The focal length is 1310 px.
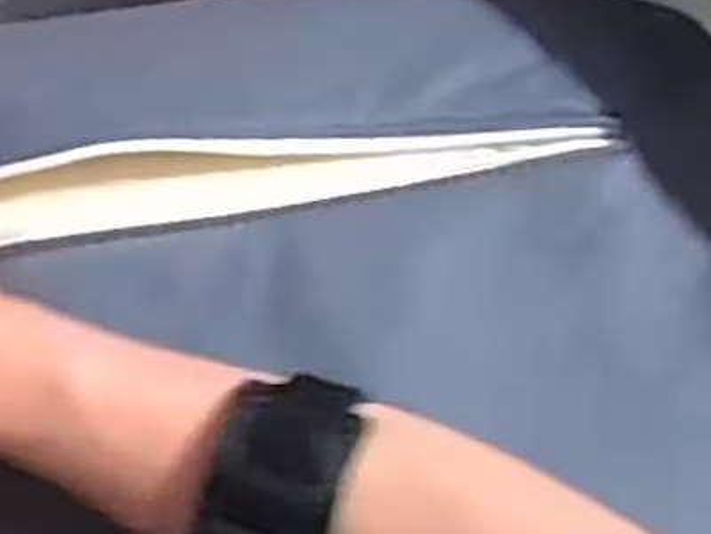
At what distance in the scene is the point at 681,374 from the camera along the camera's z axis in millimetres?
422

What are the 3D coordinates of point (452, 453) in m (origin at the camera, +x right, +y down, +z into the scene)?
(0.025, 0.048, 0.345)

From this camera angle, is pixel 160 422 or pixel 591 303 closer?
pixel 160 422

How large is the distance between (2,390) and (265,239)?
0.11 m

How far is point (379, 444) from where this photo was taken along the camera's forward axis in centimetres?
34.5

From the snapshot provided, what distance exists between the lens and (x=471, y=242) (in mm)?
432

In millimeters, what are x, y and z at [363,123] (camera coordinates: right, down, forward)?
(2, -48, 442)

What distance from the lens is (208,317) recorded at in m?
0.42

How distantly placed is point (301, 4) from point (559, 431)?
174mm

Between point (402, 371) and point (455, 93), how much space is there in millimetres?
98

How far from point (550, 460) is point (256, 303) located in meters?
0.10

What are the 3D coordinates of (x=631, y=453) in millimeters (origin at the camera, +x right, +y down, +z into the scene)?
(86, 58, 422)

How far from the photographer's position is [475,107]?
451mm

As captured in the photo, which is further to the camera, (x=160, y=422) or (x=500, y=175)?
(x=500, y=175)

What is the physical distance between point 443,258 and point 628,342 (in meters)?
0.06

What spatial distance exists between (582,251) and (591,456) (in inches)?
2.53

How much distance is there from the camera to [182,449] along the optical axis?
0.34 meters

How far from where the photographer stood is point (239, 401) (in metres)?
0.35

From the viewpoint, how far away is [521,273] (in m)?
0.43

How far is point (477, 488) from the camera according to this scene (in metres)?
0.34
